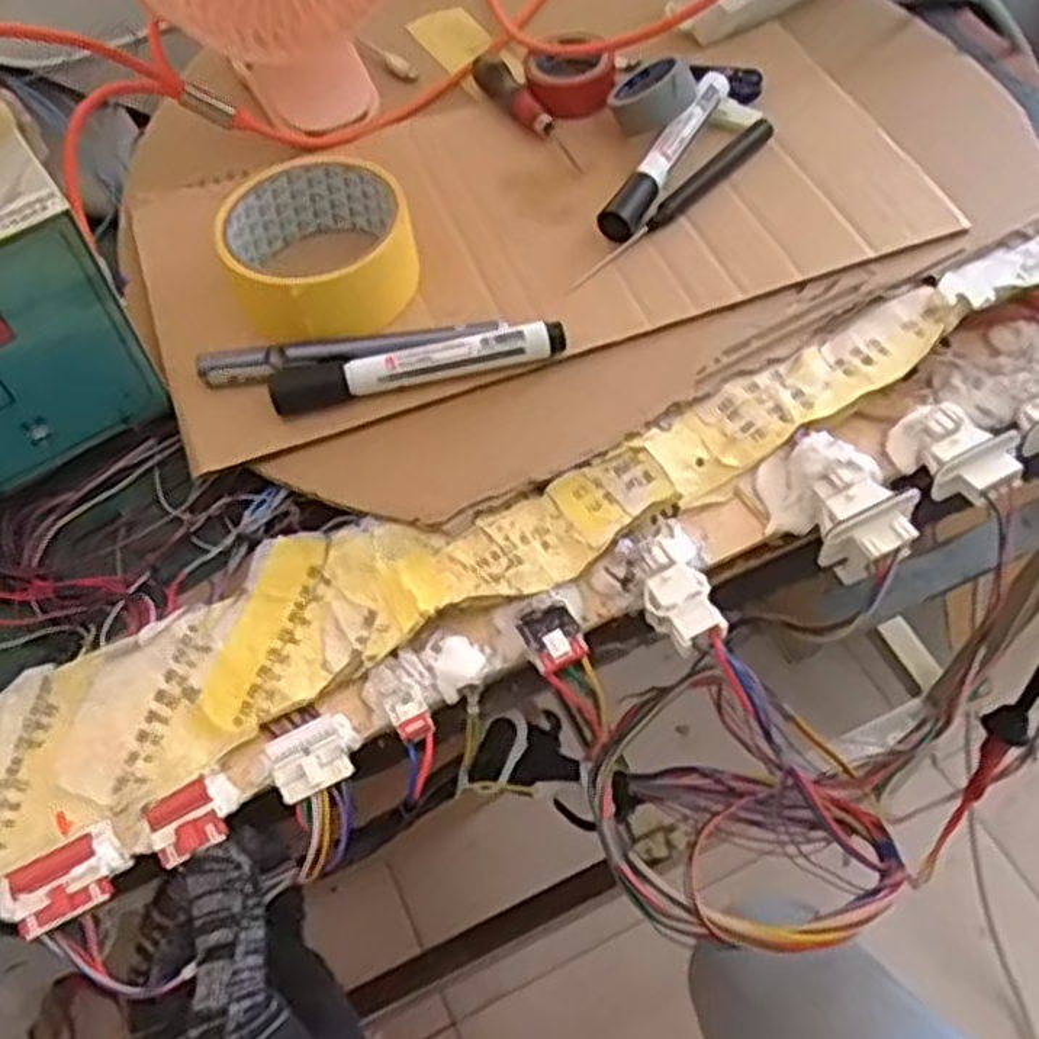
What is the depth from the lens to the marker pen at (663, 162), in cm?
51.8
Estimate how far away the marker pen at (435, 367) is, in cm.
45.8
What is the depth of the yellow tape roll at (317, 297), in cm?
48.3
